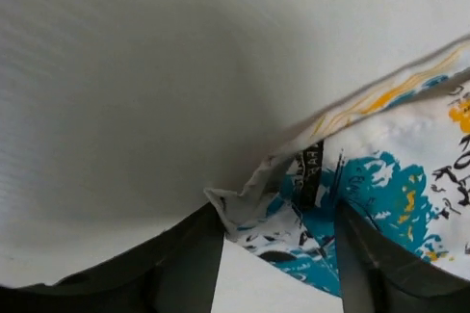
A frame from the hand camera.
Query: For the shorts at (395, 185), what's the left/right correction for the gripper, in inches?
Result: 1.8 in right.
